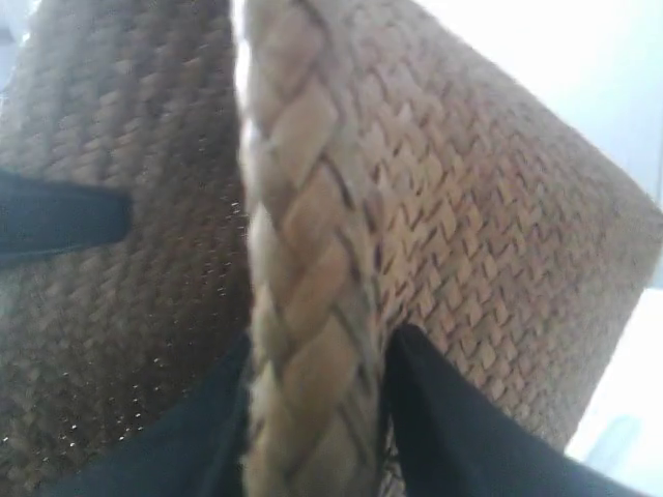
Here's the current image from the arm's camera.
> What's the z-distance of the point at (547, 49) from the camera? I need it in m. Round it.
0.94 metres
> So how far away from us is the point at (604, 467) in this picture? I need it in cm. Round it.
48 centimetres
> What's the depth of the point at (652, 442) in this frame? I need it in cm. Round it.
48 centimetres
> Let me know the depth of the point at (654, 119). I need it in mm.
898 millimetres
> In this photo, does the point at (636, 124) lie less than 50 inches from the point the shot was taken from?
Yes
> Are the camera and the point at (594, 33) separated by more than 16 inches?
Yes
